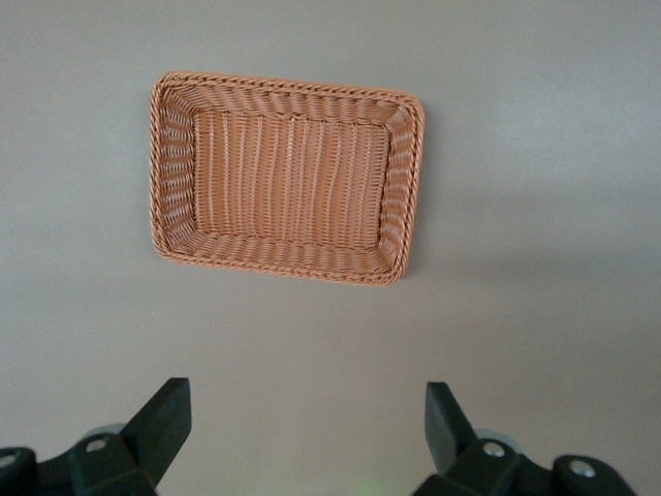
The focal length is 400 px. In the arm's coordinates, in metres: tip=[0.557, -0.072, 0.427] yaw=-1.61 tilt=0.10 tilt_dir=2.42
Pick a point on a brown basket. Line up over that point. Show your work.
Brown basket: pixel (287, 178)
Spot straight below the gripper: (345, 246)
Gap right in the image: about -0.081 m
Gap up in the image: about 0.099 m
Image right, in the arm's axes = (cos(yaw), sin(yaw)) = (cos(-1.61), sin(-1.61)) = (-0.039, -0.999)
Image up, in the arm's axes = (-sin(yaw), cos(yaw)) = (0.999, -0.039)
Move = gap right * image right + gap up * image up = -0.081 * (-0.039, -0.999) + 0.099 * (0.999, -0.039) = (0.102, 0.077) m
Goal = tip + move = (0.557, -0.072) + (0.102, 0.077) = (0.659, 0.005) m
Distance to move = sqrt(0.102^2 + 0.077^2) = 0.128 m
Lined up already (within 0.02 m)? 0.128 >= 0.02, so no
